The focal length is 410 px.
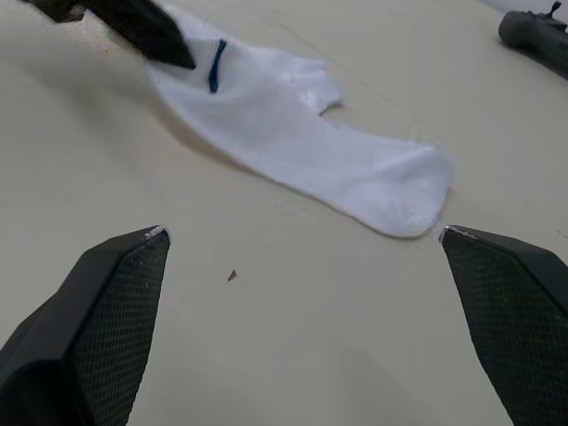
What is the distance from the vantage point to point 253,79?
0.914 ft

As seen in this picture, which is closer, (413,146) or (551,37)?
(413,146)

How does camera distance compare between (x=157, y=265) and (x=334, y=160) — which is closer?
(x=157, y=265)

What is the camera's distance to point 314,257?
0.707 ft

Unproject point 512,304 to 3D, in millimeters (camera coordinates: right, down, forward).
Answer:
(42, 17, 75)

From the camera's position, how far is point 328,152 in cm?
27.7

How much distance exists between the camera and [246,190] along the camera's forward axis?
0.236 metres

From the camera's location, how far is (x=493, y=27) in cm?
56.6

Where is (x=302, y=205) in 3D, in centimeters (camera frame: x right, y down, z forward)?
(1.1, -0.4, 24.0)

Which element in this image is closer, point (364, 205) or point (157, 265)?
point (157, 265)

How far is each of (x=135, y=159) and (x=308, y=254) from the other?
0.113m

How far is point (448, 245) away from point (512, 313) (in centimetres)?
2.9

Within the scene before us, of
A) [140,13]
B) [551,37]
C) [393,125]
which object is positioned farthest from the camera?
[551,37]

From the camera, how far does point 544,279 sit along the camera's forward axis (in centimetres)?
6.9

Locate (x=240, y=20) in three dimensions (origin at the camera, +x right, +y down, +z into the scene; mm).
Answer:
(-42, -188, 385)

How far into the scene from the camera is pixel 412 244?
0.793 feet

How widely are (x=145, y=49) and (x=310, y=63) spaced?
14.0cm

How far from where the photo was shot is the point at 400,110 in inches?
13.51

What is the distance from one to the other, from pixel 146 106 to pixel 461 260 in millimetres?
226

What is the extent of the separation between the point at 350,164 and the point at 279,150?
4.9 cm

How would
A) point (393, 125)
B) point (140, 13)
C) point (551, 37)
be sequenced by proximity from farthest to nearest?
1. point (551, 37)
2. point (393, 125)
3. point (140, 13)

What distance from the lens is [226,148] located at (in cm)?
25.5

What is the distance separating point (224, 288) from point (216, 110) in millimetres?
129
